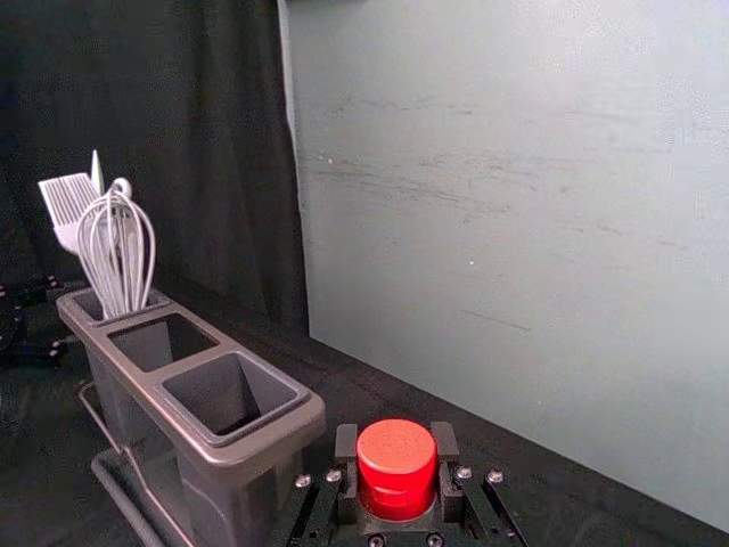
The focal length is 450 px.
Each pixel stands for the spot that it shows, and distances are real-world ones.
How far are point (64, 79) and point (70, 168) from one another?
0.469 ft

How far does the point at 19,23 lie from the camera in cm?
66.5

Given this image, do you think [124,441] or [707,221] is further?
[707,221]

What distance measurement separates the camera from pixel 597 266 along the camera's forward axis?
61.1cm

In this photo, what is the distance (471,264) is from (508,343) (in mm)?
144

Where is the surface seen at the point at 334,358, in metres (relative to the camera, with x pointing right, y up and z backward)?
(-0.035, -0.099, -0.533)

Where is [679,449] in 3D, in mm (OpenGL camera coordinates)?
(434, -241, -611)

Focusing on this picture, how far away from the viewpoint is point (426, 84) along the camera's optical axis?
69.7 cm

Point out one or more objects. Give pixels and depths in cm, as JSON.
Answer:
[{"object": "red cap", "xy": [398, 455], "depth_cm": 14.0}]

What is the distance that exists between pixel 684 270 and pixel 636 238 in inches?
2.57

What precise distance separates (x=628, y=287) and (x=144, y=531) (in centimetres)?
60.1

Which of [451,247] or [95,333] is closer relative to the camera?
[95,333]

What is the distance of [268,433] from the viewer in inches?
7.48

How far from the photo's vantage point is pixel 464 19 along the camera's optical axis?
63.0 centimetres

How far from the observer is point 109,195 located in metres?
0.274

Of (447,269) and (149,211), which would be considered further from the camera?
(149,211)

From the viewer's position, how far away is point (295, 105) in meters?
0.898

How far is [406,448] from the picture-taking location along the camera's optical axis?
5.62 inches
